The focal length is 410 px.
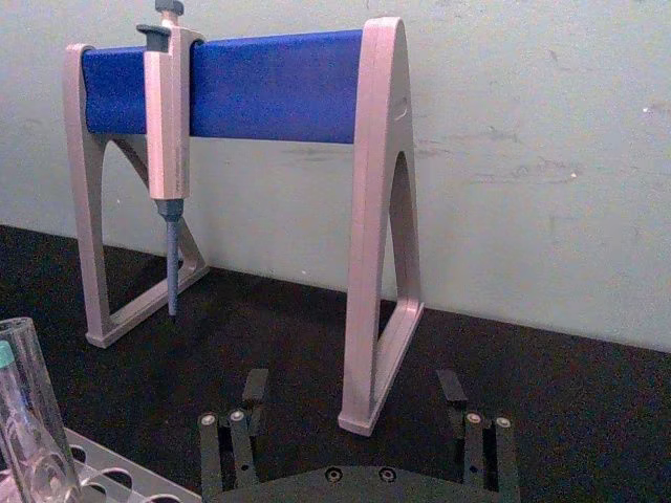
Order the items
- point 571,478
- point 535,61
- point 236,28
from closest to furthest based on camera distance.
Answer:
point 571,478, point 535,61, point 236,28

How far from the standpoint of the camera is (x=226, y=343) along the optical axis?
409 mm

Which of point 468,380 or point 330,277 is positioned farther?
point 330,277

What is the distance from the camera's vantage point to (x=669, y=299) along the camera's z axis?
0.351m

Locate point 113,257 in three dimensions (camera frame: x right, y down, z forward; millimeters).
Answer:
(-315, 8, 590)

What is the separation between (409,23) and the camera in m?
0.332

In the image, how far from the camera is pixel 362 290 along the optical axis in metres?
0.279

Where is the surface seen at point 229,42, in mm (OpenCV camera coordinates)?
(-73, -148, 290)

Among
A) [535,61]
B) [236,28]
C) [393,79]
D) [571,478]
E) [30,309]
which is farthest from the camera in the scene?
[30,309]

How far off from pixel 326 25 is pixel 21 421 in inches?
13.85

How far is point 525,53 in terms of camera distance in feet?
1.021

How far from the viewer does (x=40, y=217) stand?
0.683 m

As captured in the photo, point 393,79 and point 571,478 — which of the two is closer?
point 393,79

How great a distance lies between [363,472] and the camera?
11.4cm

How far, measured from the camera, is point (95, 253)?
0.391m

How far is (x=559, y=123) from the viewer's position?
1.063ft

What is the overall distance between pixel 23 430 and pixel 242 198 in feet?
1.214

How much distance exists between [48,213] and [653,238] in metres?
0.800

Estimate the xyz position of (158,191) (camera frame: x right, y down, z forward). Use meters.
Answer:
(-0.128, -0.044, 0.301)

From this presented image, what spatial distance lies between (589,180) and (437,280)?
163 millimetres

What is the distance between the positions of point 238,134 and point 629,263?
1.116 ft

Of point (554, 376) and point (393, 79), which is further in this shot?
point (554, 376)

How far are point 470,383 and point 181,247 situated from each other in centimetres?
36.5
